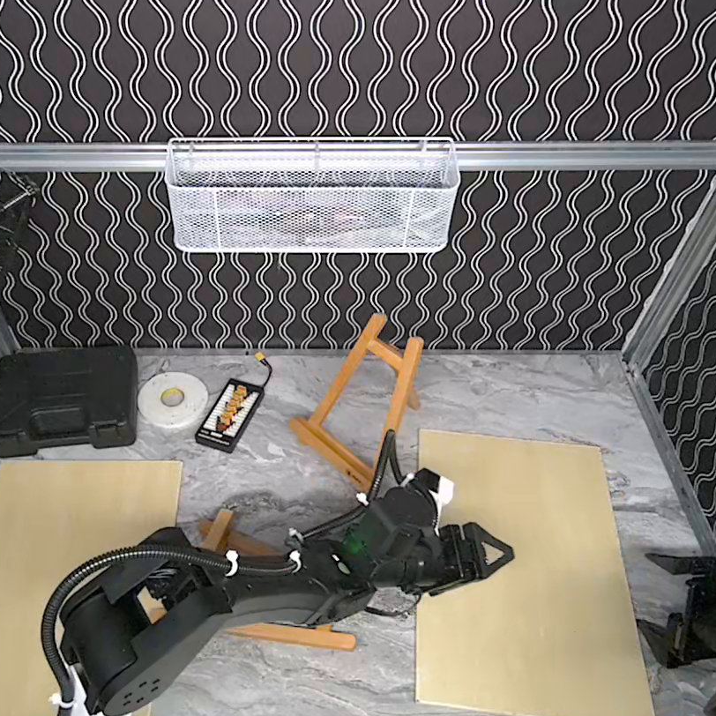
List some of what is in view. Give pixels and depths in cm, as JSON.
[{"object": "black charger board with cable", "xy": [222, 428], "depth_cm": 109.8}, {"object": "white wire mesh basket", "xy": [269, 190], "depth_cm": 61.0}, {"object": "white tape roll", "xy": [172, 402], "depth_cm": 115.2}, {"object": "black plastic tool case", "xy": [43, 400], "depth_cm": 108.2}]
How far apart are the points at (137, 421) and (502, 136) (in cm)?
72.4
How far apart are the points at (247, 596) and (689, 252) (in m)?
0.954
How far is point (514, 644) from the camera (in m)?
0.890
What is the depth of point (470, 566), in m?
0.756
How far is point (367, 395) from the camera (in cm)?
117.5
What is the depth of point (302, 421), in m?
1.068
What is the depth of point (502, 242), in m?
1.098
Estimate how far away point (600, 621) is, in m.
0.906
